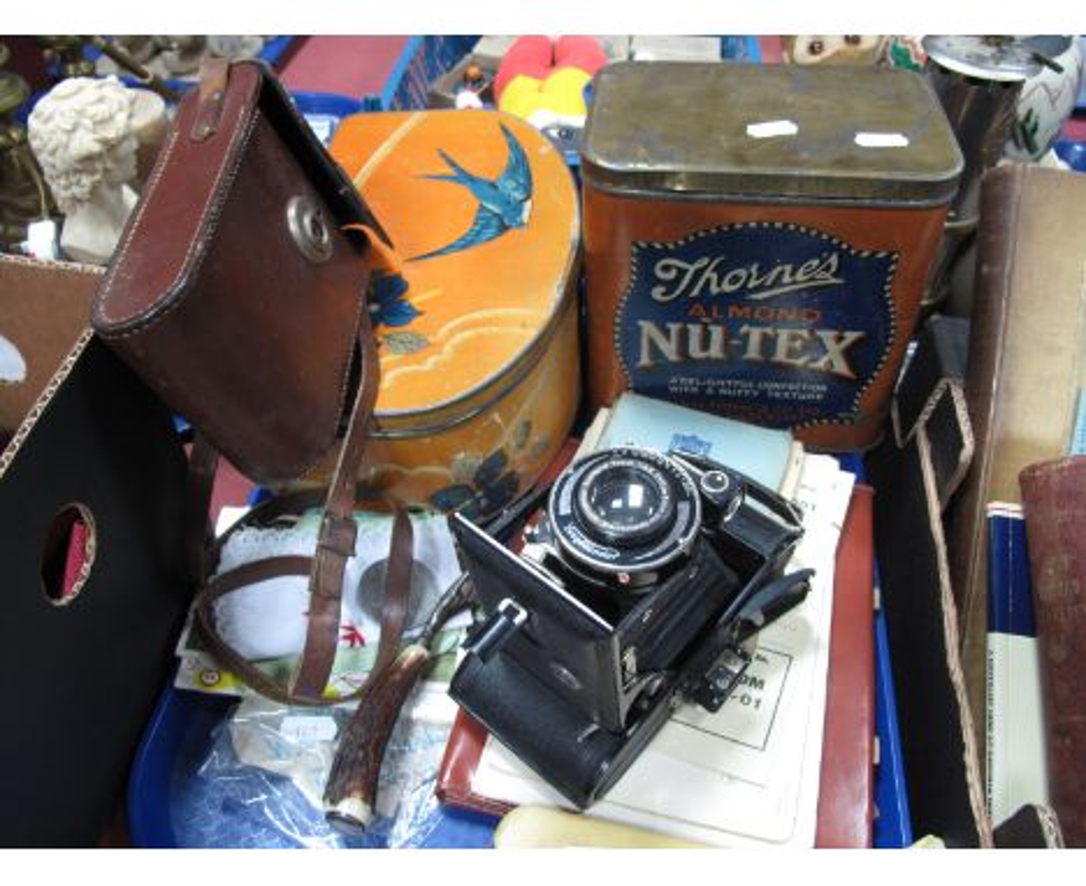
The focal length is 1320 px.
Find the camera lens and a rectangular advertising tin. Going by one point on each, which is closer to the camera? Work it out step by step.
Camera lens: at (625, 511), depth ≈ 53.9 cm
Rectangular advertising tin: at (759, 240), depth ≈ 62.8 cm
Comparison: 53.9 < 62.8
Answer: camera lens
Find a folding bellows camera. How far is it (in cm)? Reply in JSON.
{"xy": [623, 606], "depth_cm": 54.4}
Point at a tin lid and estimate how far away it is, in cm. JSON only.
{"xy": [769, 133], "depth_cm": 62.1}
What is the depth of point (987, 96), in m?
0.706
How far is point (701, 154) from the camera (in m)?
0.611
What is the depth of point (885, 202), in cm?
60.3
